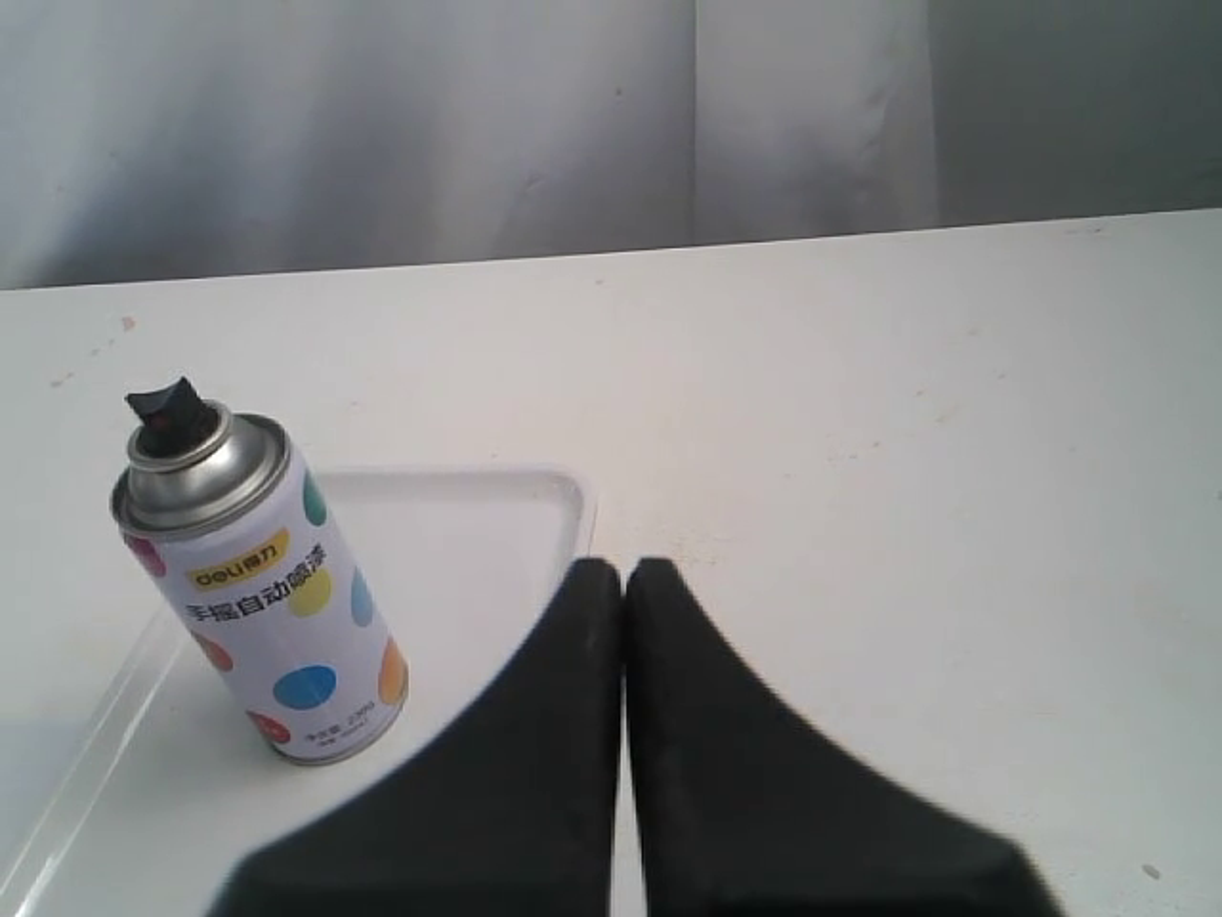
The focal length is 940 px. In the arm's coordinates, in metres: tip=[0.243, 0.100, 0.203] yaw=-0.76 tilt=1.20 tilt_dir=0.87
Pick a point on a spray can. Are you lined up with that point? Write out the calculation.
Spray can: pixel (258, 602)
Spot straight below the gripper: below the image
Error right in the image ≈ -0.133 m
Error up in the image ≈ 0.124 m
Image right, in the arm's axes = (cos(yaw), sin(yaw)) = (cos(-0.76), sin(-0.76)) = (0.725, -0.689)
Image up, in the arm's axes = (-sin(yaw), cos(yaw)) = (0.689, 0.725)
Move = error right × image right + error up × image up = -0.133 × (0.725, -0.689) + 0.124 × (0.689, 0.725) = (-0.011, 0.182) m
Target = tip + move = (0.243, 0.100) + (-0.011, 0.182) = (0.232, 0.282) m
Distance to move = √((-0.011)² + 0.182²) = 0.182 m
Lined up (within 0.02 m)? 0.182 ≥ 0.02, so no
